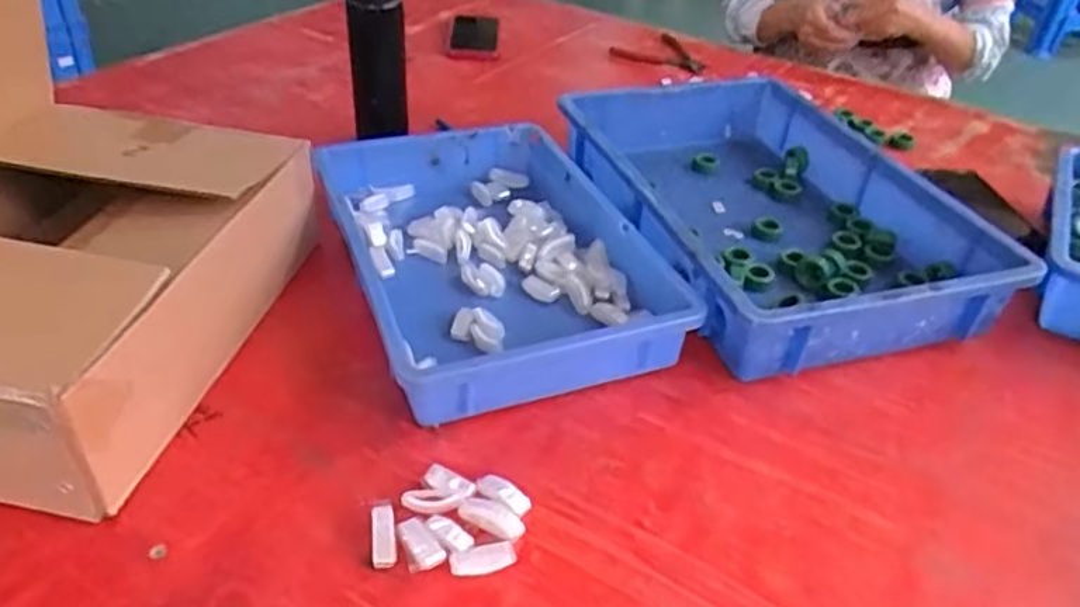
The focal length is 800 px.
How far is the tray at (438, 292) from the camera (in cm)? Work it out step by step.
Opposite edges: (393, 378), (703, 301)
Actual size ≈ 29.0 cm
Size in pixels = √((703 - 393)² + (378 - 301)²) = 319 px
Depth = focal length · actual size / size in pixels = 800 · 29.0 / 319 = 72.7 cm
